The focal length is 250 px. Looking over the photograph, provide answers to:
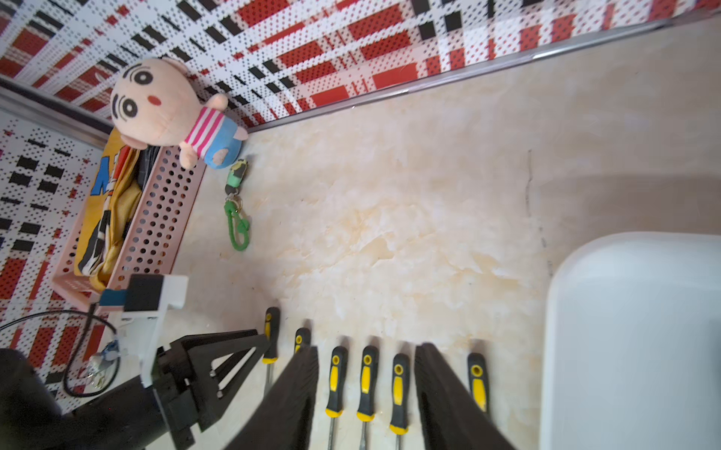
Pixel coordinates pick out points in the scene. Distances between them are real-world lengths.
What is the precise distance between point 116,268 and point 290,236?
0.289m

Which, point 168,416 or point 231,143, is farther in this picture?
point 231,143

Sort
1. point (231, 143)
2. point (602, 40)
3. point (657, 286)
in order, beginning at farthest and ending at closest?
1. point (231, 143)
2. point (602, 40)
3. point (657, 286)

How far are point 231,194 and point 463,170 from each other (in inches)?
14.40

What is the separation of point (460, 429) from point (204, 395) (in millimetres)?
263

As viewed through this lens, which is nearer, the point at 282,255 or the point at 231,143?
the point at 282,255

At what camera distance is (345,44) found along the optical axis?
1.126 ft

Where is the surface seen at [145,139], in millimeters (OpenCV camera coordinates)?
(-319, -113, 370)

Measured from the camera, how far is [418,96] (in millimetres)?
334

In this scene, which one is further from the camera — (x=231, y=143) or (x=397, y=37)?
(x=231, y=143)

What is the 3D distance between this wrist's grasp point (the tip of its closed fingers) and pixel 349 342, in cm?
20.2

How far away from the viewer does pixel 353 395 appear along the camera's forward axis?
264 millimetres

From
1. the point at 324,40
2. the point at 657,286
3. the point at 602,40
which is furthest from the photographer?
the point at 324,40

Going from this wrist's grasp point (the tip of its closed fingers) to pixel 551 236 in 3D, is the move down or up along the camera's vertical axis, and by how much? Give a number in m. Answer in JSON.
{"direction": "up", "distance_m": 0.039}

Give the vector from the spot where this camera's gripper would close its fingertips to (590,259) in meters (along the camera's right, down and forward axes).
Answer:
(0.143, -0.028, 0.063)

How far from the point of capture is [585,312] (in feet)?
0.654

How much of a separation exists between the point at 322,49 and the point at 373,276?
0.298m

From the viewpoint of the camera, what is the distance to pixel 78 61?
0.401m

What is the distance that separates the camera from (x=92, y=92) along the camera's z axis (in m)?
0.476

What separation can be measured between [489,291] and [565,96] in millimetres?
199

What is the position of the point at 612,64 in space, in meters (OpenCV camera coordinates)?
(0.243, -0.142, 0.243)

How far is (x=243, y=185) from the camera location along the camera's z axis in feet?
1.459

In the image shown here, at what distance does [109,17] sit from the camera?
12.83 inches

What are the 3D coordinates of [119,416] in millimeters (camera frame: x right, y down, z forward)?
(-200, 150, 208)

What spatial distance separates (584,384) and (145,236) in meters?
0.592

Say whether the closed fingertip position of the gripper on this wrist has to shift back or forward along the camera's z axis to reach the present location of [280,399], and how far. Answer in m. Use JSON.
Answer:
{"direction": "back", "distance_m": 0.023}

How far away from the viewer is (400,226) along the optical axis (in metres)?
0.294
